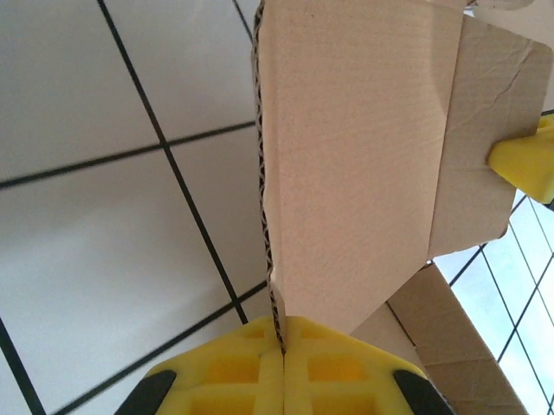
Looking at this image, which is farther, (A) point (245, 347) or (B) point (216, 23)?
(B) point (216, 23)

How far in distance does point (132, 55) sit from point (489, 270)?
40.9 cm

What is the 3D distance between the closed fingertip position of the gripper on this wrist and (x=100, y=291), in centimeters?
10.8

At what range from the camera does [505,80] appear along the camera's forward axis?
179 mm

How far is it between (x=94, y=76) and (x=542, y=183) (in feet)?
0.81

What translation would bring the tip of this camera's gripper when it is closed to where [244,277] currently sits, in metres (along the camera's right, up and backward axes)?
(-0.020, -0.007, -0.113)

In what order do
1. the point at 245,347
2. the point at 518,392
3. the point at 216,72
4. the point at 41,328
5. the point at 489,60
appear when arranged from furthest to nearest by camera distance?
the point at 518,392 → the point at 216,72 → the point at 489,60 → the point at 41,328 → the point at 245,347

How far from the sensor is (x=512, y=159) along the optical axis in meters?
0.19

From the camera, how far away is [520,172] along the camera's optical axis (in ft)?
0.62

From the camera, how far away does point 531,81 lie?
0.605 feet

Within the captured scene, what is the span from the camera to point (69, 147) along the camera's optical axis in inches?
6.62

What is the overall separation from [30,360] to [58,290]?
29mm

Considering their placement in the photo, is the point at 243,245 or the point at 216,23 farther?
the point at 216,23

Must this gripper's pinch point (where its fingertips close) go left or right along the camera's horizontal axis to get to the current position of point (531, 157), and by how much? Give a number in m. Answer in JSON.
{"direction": "right", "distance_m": 0.136}

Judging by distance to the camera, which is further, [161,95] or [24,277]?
[161,95]

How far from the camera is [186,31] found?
0.22 m

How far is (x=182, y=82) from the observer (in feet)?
0.70

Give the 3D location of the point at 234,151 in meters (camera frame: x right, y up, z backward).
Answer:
(-0.027, 0.038, -0.223)

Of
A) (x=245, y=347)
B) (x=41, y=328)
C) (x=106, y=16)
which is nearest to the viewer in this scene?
(x=245, y=347)

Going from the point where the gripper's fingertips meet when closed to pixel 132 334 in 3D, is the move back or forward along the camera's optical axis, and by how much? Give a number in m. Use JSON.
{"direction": "forward", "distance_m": 0.071}

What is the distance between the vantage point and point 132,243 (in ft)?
0.57

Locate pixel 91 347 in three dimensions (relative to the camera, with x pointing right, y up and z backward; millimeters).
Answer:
(-84, -63, -154)

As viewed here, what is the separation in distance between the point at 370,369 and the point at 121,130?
174 millimetres

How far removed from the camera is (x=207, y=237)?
19.9 cm

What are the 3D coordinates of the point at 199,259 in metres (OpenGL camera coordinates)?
(-0.043, -0.028, -0.193)

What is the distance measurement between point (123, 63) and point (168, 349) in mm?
159
